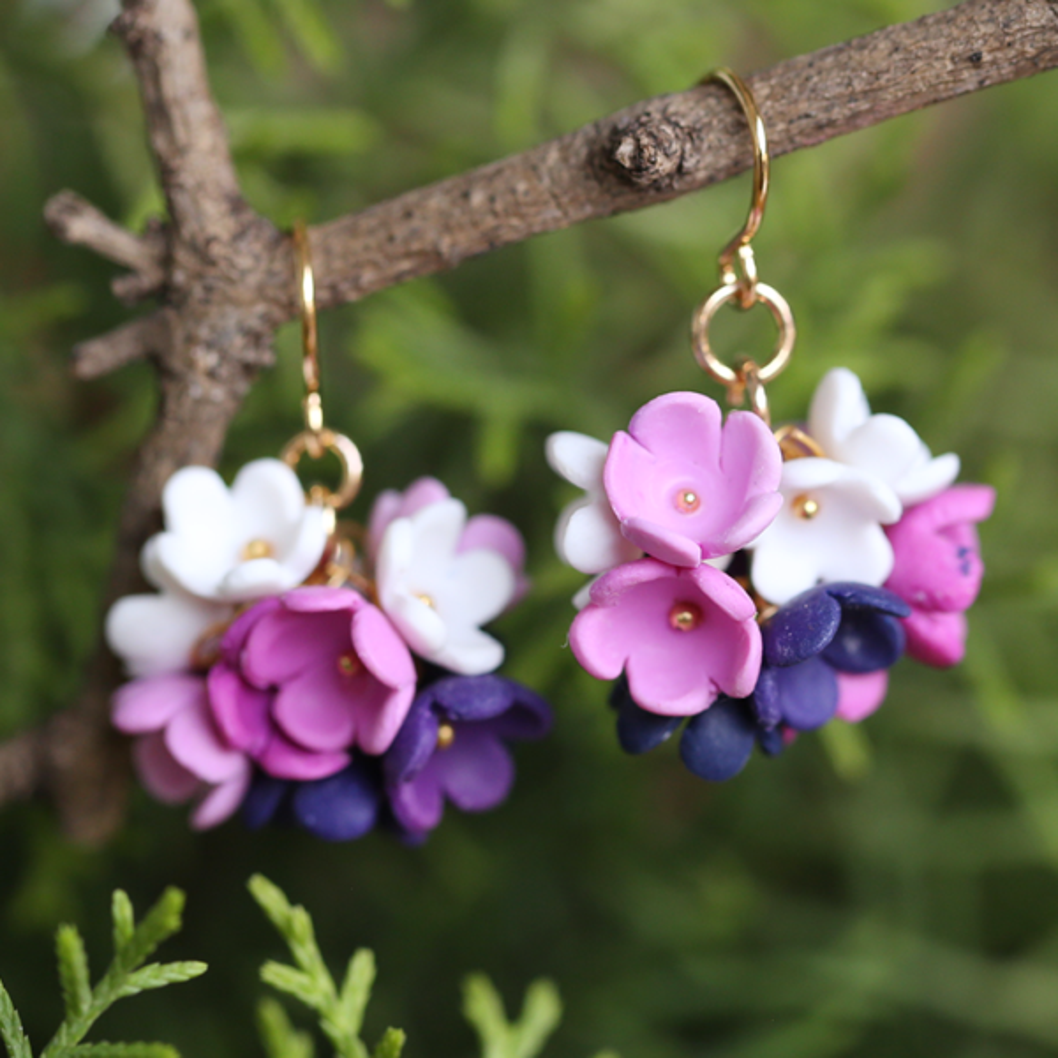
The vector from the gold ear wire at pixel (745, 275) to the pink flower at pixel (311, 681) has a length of 4 centimetres.
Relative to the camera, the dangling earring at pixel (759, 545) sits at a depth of 11 centimetres.
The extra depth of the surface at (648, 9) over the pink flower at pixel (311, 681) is 4 centimetres.
